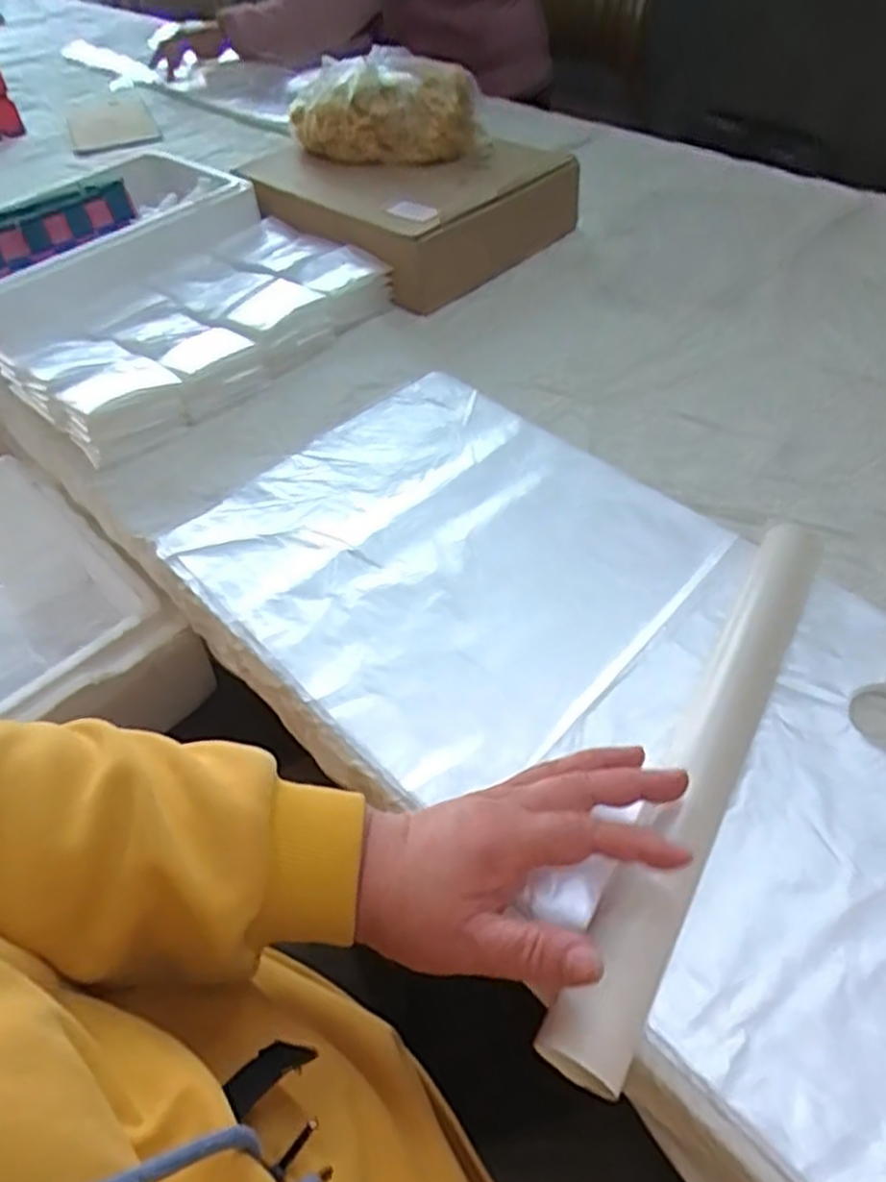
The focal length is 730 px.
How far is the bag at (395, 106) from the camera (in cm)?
83.1
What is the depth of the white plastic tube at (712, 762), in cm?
39.8
